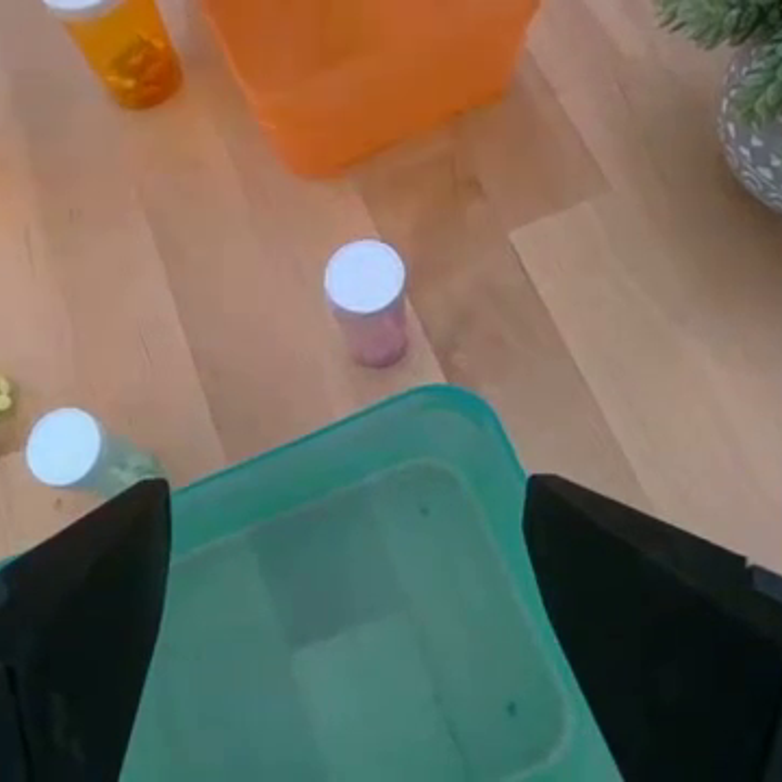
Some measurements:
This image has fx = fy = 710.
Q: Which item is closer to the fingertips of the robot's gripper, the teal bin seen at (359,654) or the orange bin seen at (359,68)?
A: The teal bin
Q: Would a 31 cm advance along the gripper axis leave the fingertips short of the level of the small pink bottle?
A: No
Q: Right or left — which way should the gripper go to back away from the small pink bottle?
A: Left
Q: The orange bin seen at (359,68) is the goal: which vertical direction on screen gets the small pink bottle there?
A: Up
